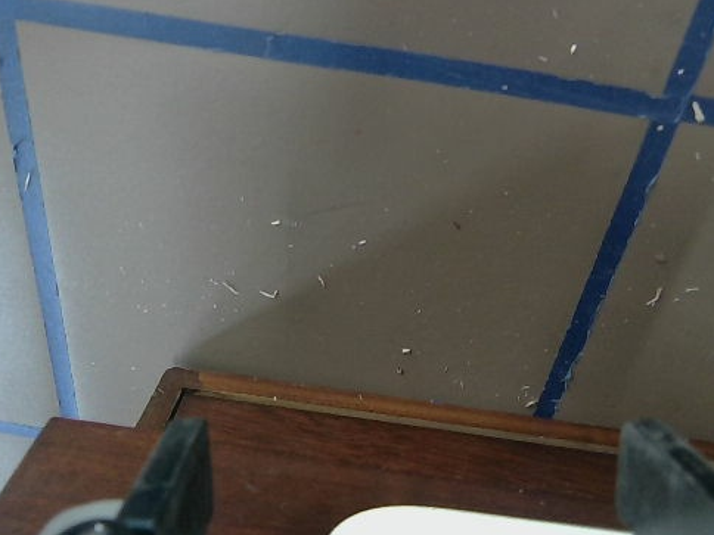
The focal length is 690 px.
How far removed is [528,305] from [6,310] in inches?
9.60

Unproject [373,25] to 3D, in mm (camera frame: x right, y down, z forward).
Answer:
(6, -82, 233)

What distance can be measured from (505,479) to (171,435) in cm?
21.0

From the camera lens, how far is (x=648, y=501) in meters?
0.129

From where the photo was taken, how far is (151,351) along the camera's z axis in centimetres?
33.6

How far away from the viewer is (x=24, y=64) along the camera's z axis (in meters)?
0.257

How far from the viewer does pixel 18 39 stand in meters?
0.251

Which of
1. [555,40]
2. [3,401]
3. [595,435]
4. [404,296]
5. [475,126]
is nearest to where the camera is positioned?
[555,40]

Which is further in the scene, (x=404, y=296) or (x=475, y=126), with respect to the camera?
(x=404, y=296)

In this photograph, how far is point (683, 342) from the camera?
29.5cm

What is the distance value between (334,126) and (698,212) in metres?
0.141

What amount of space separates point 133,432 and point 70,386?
3.15 inches

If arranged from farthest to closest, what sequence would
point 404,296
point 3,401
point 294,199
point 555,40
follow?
point 3,401 > point 404,296 > point 294,199 > point 555,40

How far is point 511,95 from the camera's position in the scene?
0.790 ft

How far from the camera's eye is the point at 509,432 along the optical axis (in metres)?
0.324

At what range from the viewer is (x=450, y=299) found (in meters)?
0.297

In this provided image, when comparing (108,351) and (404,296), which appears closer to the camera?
(404,296)

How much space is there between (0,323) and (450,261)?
0.723ft

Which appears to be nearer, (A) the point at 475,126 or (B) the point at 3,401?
(A) the point at 475,126

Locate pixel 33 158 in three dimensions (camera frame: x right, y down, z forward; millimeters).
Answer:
(-132, -44, 281)

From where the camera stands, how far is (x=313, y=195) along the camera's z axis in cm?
27.4

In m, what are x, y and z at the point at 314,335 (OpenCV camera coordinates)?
(-0.019, 0.031, 0.318)

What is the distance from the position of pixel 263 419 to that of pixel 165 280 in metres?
0.077
